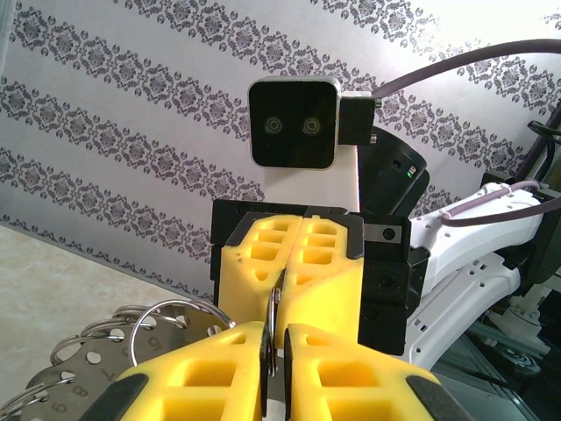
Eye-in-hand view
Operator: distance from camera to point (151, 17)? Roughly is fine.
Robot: 61 centimetres.
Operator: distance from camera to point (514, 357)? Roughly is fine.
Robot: 137 centimetres.
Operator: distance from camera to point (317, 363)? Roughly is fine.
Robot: 7 centimetres.
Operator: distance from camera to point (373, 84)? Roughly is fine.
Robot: 64 centimetres.
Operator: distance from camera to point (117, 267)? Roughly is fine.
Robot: 73 centimetres.
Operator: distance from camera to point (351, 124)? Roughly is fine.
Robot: 17 centimetres.
